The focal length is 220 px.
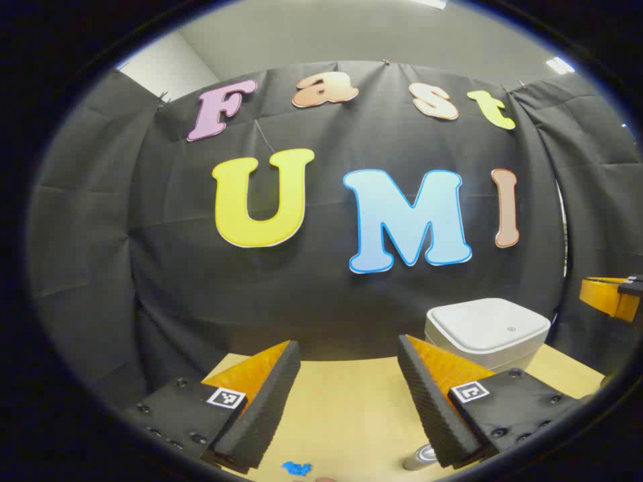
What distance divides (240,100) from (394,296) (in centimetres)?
103.5

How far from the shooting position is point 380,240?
1.941ft

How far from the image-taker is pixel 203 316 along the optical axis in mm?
635

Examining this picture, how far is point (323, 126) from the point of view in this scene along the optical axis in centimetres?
62.3

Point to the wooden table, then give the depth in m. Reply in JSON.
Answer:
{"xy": [344, 402], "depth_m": 0.412}

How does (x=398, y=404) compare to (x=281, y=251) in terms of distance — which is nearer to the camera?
(x=398, y=404)

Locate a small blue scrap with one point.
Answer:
(297, 467)

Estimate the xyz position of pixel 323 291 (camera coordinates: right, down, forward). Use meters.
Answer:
(0.005, 0.168, 0.614)

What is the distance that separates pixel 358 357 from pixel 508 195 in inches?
31.58

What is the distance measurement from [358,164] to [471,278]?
1.716 ft

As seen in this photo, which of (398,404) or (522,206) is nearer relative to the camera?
(398,404)

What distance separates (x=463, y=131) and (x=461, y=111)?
120 millimetres

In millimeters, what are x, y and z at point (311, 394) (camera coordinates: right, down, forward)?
(-44, 482, 451)

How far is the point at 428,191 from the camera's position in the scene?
1.800ft

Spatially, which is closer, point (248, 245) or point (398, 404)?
point (398, 404)

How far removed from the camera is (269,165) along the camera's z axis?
638 mm

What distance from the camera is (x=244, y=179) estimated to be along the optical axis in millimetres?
636

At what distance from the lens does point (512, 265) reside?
49.9 cm

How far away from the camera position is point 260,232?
620mm

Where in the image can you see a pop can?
(421, 456)
